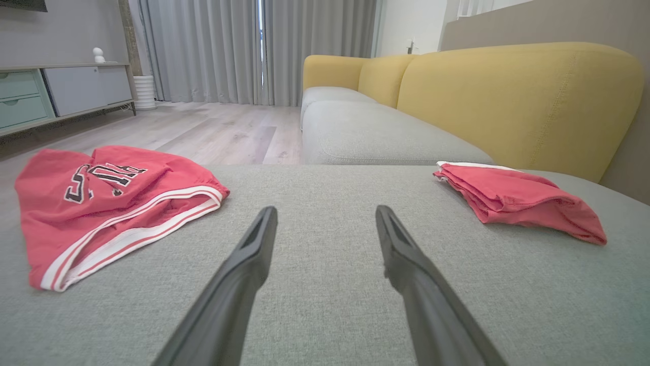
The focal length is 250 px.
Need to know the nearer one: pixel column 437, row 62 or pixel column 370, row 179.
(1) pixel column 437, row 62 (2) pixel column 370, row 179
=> (2)
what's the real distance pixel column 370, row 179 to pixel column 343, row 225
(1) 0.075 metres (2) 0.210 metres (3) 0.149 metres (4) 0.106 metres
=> (3)
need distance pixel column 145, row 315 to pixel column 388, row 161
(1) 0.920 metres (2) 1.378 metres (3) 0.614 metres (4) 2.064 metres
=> (3)
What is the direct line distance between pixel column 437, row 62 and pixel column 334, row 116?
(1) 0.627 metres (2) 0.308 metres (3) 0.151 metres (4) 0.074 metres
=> (1)
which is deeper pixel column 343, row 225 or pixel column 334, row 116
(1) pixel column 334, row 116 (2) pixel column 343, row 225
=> (1)
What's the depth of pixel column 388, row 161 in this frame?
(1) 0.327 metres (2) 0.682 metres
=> (2)
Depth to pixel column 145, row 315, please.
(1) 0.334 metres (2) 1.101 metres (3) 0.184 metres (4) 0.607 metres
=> (3)
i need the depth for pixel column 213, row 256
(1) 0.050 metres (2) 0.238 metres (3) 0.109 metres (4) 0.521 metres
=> (2)
